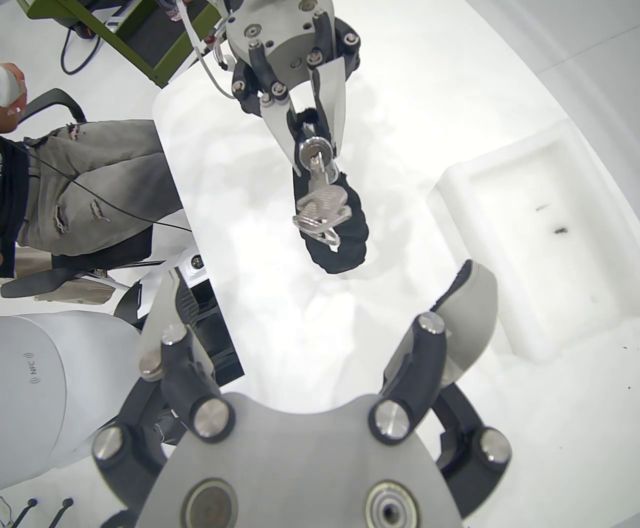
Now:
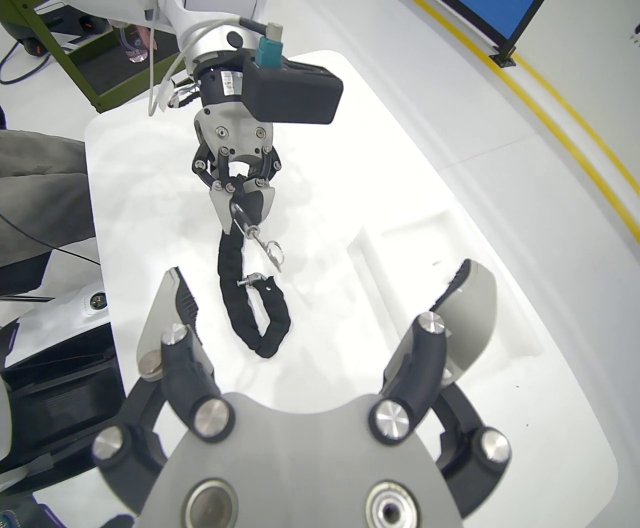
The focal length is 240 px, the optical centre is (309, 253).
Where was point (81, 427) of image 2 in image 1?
hidden
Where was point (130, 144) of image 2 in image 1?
[193, 115]
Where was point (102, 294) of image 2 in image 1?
[198, 256]
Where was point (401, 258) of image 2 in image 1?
[493, 205]
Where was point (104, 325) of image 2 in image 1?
[205, 281]
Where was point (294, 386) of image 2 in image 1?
[375, 339]
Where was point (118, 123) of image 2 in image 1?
[178, 96]
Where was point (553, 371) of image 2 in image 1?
out of view
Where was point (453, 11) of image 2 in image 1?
out of view
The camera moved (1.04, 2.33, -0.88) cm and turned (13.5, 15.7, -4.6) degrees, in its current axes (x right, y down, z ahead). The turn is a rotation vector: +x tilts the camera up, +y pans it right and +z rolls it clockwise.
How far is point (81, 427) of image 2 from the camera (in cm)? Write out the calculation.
Match in image 1: hidden, so can't triangulate
Depth by eye: about 54.3 cm
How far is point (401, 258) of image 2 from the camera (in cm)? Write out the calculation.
Match in image 1: (493, 205)
Lens distortion: too large to triangulate
Depth by eye: about 37.4 cm
